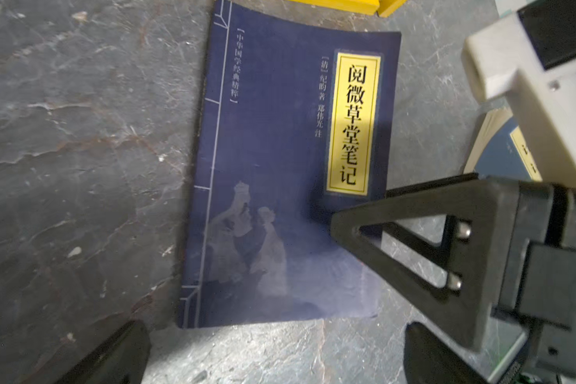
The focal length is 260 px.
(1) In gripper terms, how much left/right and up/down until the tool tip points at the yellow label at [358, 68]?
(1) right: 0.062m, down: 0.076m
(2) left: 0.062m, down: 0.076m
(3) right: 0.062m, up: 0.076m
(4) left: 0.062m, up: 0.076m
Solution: (3) right: 0.062m, up: 0.076m
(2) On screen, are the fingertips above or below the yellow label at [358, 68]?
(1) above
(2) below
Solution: (2) below
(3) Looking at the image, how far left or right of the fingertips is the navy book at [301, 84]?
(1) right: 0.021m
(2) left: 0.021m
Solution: (1) right: 0.021m
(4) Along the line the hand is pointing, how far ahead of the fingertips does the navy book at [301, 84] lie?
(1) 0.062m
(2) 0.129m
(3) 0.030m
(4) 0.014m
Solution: (2) 0.129m
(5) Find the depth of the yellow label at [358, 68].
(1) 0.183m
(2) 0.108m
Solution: (1) 0.183m
